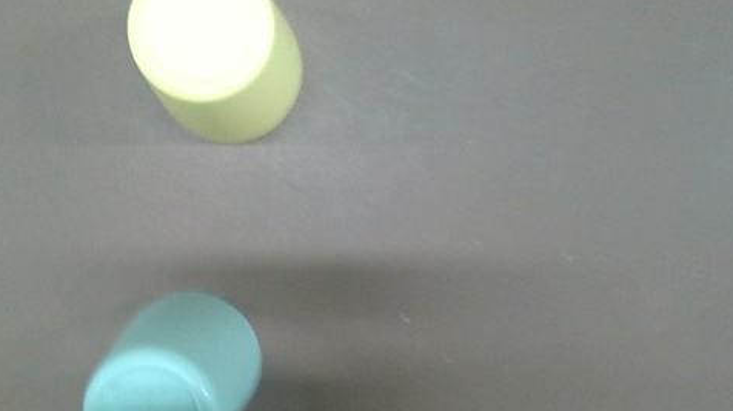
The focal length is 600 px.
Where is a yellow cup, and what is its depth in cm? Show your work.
Position in the image: (213, 42)
Opposite edges: (154, 89), (275, 6)
Apparent span = sqrt((275 - 154)^2 + (89 - 6)^2) = 147 px
True span ≈ 5.6 cm
Depth = focal length * true span / apparent span = 600 * 5.6 / 147 = 22.9 cm
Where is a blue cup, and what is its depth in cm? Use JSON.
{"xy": [179, 376], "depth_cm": 21.6}
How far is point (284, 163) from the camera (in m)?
0.31
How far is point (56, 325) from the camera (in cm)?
31.9
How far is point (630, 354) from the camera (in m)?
0.31
